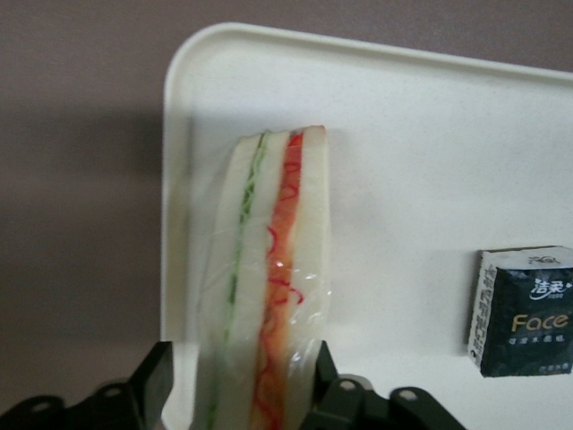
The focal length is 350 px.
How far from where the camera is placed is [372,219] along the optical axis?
0.650 feet

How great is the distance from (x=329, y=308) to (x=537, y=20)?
186 millimetres

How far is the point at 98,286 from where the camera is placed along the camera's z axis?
0.21 m

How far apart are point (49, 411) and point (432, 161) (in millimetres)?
191

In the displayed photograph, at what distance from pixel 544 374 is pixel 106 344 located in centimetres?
27.2

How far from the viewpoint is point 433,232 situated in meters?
0.20

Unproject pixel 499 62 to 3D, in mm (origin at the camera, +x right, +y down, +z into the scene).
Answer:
(106, -80, 175)

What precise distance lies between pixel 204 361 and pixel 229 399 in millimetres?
17

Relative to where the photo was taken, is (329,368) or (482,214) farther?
(482,214)

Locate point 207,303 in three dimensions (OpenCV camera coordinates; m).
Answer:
(-0.031, 0.032, 0.132)

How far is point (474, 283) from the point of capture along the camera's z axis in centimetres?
21.4

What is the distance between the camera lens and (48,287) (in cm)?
20.8

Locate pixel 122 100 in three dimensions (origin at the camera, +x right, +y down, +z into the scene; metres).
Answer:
(-0.085, -0.060, 0.176)

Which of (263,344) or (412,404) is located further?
(263,344)

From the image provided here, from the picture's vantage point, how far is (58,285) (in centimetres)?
20.8

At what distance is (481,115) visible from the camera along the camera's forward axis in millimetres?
181

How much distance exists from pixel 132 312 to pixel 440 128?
0.685 feet

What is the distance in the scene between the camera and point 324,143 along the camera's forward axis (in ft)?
0.55

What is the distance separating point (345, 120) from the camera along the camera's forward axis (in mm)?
181

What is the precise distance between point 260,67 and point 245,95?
0.049 ft

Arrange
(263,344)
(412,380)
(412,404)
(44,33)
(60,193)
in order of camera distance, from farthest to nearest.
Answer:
(412,380) → (60,193) → (44,33) → (263,344) → (412,404)

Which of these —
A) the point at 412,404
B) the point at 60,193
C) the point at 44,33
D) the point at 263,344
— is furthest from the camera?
the point at 60,193

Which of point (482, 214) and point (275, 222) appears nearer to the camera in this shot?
point (275, 222)
